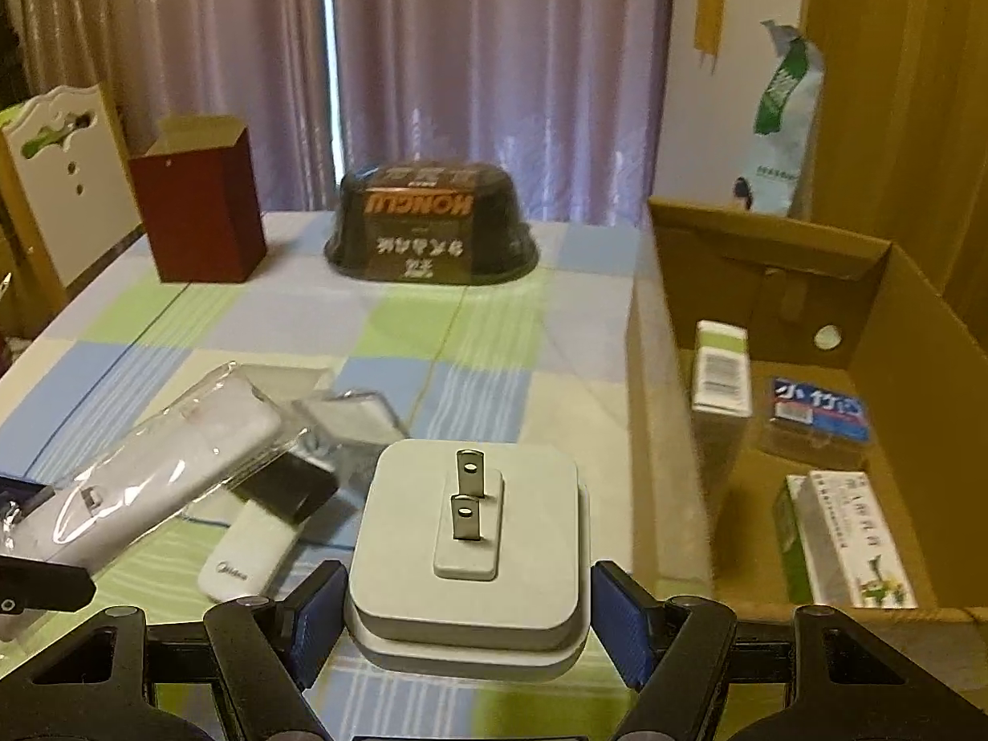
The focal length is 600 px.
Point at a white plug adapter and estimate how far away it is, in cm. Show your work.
Pixel: (469, 567)
Opposite edges: (464, 676), (477, 444)
Span in pixels = sqrt((477 - 464)**2 + (676 - 444)**2) = 232 px
Physical span ~ 5.3 cm
Depth = focal length * physical span / span in pixels = 600 * 5.3 / 232 = 13.7 cm
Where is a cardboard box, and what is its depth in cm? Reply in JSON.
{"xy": [197, 190], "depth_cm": 48.3}
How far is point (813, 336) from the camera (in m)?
0.43
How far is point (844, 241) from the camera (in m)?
0.37
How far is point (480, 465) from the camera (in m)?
0.14
